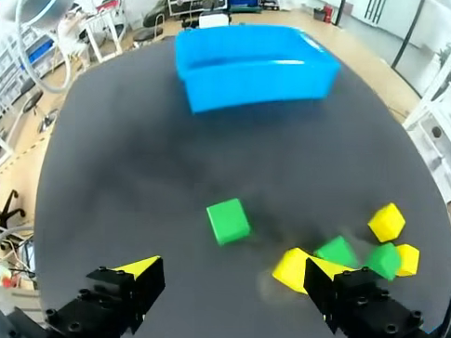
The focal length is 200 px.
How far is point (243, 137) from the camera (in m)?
0.236
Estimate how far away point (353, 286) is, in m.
0.061
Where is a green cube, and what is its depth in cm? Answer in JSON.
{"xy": [227, 222], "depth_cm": 16.5}
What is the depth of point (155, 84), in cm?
28.1
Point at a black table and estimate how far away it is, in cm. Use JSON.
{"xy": [143, 162], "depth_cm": 21.8}
